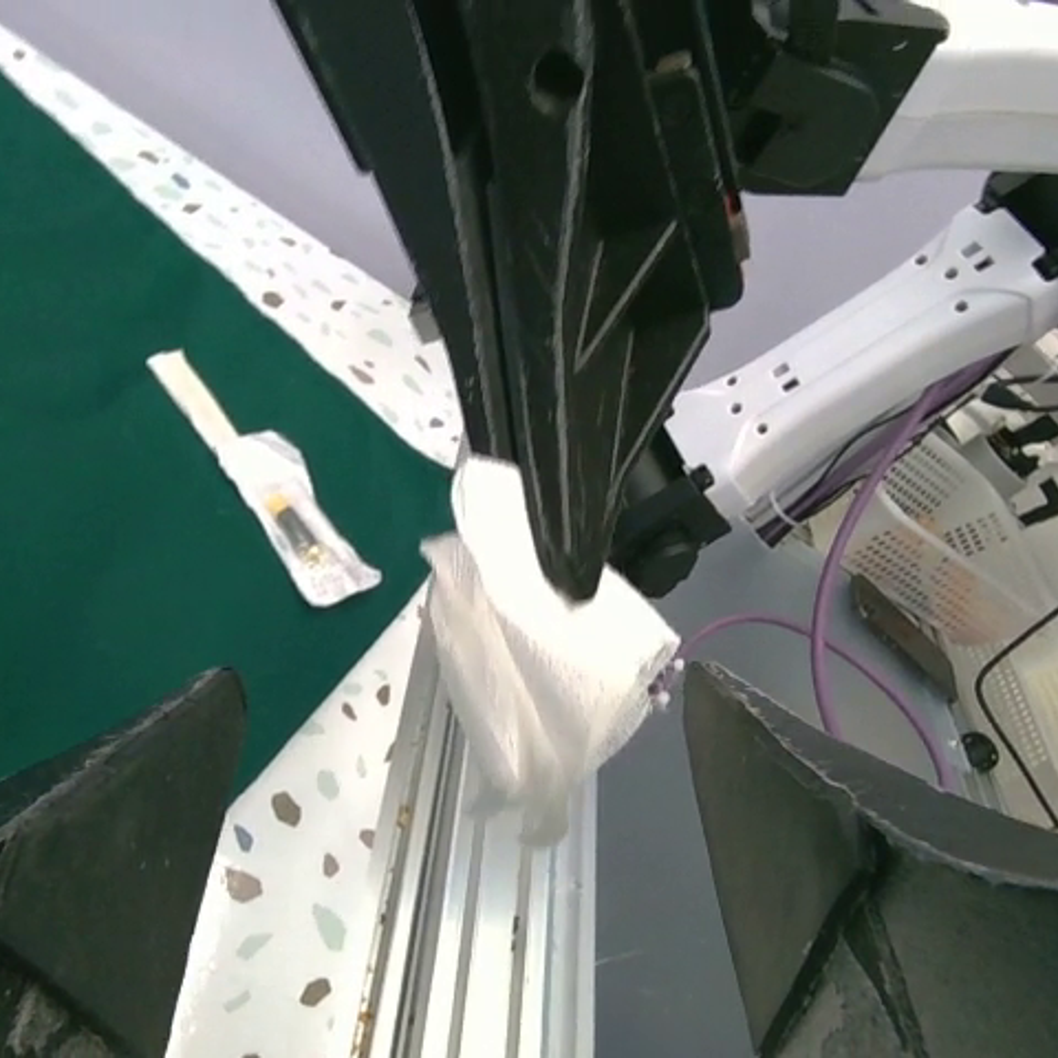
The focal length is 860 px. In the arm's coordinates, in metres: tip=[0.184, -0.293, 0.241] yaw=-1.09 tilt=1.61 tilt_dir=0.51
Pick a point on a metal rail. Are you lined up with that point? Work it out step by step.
Metal rail: at (457, 926)
Where the gripper would land, going straight down: (464, 678)
Gap right in the picture ≈ 0.145 m
Gap up in the picture ≈ 0.062 m, ignoring height (the point only appears below the landing spot because of the viewpoint)
Picture right, in the arm's axes = (cos(yaw), sin(yaw)) = (cos(-1.09), sin(-1.09)) = (0.462, -0.887)
Picture up, in the arm's axes = (-sin(yaw), cos(yaw)) = (0.887, 0.462)
Move = gap right × picture right + gap up × picture up = 0.145 × (0.462, -0.887) + 0.062 × (0.887, 0.462) = (0.122, -0.100) m
New position = tip + move = (0.184, -0.293) + (0.122, -0.100) = (0.306, -0.393) m
Distance to move = √(0.122² + (-0.100)²) = 0.158 m
Lined up (within 0.02 m)? 0.158 ≥ 0.02, so no
